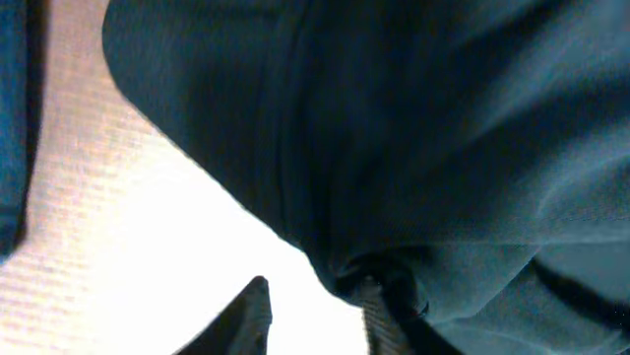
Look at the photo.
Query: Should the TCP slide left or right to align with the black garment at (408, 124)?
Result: right
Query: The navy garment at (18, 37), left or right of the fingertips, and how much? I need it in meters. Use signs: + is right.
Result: -0.092
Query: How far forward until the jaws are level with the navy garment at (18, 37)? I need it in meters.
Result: 0.037
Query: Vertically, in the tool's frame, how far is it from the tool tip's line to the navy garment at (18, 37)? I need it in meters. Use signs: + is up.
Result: 0.068
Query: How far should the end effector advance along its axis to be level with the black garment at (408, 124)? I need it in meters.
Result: 0.045
